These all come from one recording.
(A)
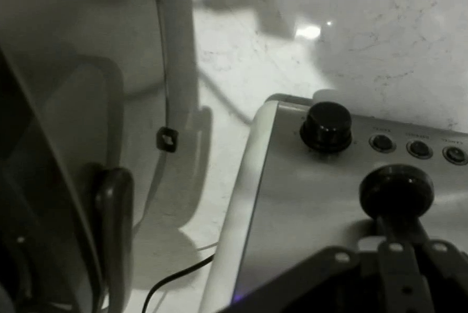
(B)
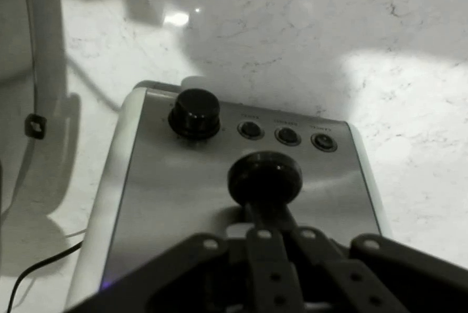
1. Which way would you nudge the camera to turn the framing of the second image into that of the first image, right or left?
left
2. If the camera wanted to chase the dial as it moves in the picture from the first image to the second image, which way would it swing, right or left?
left
